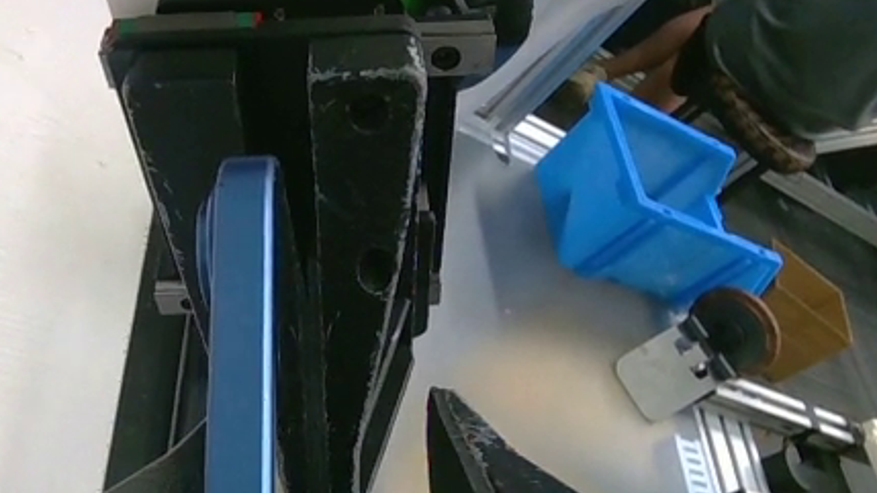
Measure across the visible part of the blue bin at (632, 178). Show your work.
Real size ≈ 25.8 cm
Opposite edges: (547, 155), (775, 272)
Size in the image = √((775 − 547)² + (272 − 155)²) = 256 px
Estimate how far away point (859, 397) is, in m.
2.92
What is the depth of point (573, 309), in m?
0.75
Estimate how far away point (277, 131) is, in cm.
16.4
